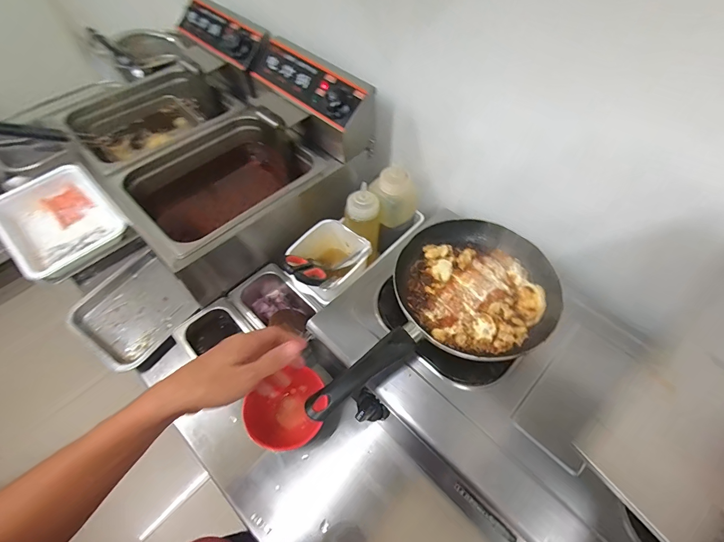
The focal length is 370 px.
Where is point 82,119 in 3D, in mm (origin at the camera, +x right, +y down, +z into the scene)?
(-624, -337, 821)

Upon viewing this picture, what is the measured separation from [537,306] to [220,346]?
442mm

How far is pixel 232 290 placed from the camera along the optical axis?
0.680 metres

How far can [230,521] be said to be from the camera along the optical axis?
803 mm

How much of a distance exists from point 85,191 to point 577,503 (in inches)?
46.11

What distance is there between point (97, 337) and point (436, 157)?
73.8cm

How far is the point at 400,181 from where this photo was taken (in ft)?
2.206

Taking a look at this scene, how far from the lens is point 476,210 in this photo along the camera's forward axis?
719 millimetres

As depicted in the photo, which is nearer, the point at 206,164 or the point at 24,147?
the point at 206,164

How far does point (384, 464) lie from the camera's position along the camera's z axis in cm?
118.3

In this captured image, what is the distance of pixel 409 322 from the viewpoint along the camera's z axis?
1.690 feet

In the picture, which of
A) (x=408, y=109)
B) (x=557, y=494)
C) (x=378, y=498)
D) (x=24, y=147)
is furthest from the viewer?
(x=378, y=498)

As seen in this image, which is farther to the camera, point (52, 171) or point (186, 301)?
point (52, 171)

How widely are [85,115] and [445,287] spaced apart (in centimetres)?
87.0

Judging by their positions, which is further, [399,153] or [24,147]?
[24,147]

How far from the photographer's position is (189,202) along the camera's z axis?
807 millimetres

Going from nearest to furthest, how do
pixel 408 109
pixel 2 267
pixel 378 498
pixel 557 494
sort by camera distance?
1. pixel 557 494
2. pixel 408 109
3. pixel 378 498
4. pixel 2 267

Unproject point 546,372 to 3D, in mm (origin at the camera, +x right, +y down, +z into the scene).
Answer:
(263, 145, 525)

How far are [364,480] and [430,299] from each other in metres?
0.880

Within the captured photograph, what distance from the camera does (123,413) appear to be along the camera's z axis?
336mm

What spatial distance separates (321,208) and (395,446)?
841 mm

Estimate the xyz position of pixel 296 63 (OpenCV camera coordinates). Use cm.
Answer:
(-12.7, -40.1, 71.2)

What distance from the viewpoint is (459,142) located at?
0.690 meters
